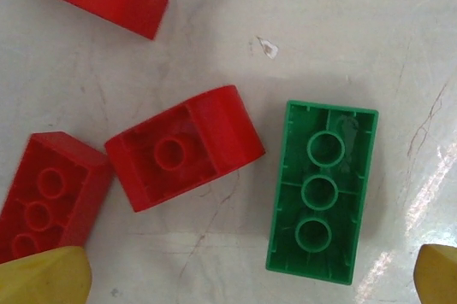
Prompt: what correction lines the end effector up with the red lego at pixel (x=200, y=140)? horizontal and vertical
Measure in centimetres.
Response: 1.9 centimetres left / 1.3 centimetres up

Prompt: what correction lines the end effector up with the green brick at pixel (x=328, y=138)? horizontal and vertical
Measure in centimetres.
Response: 2.9 centimetres right / 1.6 centimetres up

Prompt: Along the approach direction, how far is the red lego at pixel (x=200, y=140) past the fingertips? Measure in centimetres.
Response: 5.0 centimetres

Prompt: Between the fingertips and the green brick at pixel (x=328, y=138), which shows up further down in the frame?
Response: the fingertips

